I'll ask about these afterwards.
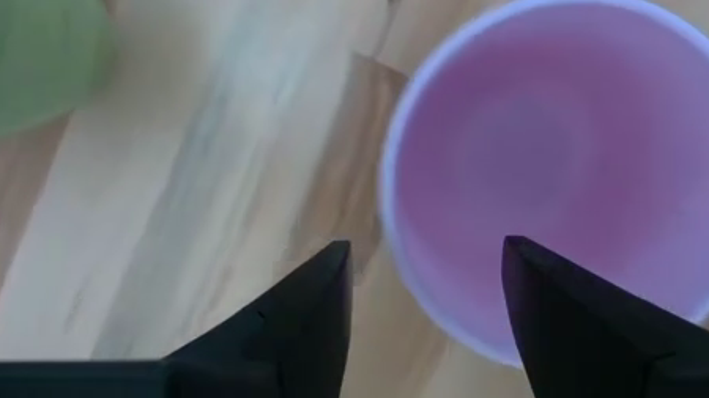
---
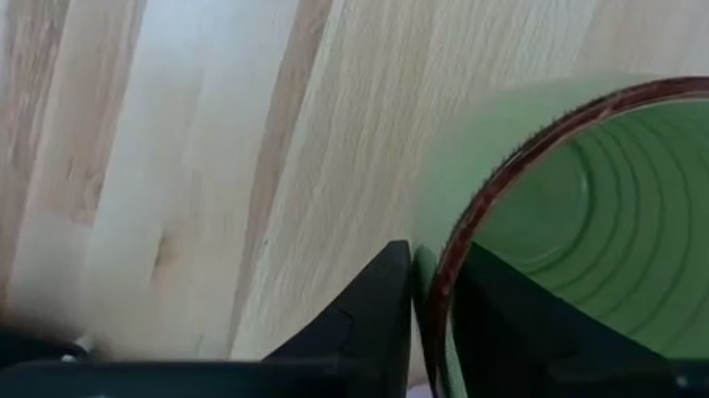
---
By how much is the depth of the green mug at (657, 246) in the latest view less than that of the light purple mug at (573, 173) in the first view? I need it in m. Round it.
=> 0.05 m
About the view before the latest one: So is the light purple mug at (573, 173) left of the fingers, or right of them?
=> right
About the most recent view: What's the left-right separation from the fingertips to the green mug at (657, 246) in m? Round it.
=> right 0.07 m
